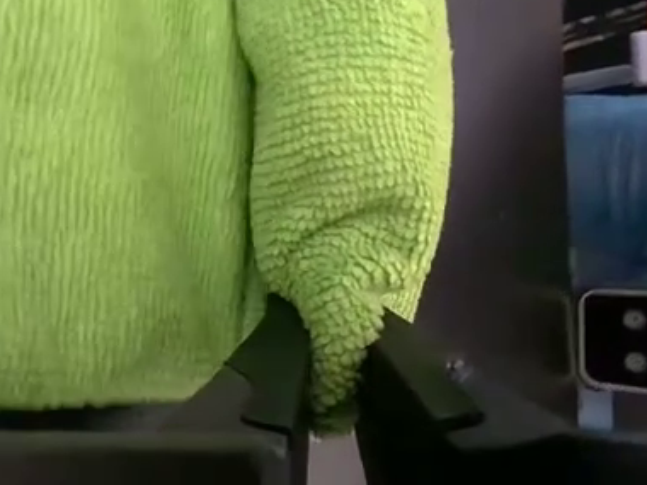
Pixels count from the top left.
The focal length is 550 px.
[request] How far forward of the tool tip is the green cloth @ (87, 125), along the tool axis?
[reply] About 1.0 centimetres along the axis.
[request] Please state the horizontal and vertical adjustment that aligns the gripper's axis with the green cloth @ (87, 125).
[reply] Move the gripper 4.6 centimetres left and 3.8 centimetres up.
